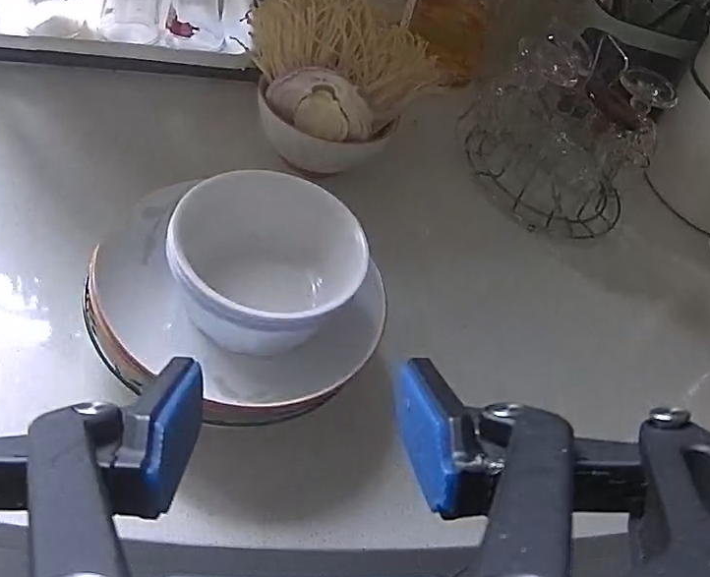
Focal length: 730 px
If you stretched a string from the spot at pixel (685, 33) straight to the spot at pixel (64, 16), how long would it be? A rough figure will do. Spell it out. six hundred sixty-seven millimetres
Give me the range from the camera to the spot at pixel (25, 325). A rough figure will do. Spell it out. four hundred forty-four millimetres
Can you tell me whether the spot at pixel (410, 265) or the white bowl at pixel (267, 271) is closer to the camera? the white bowl at pixel (267, 271)
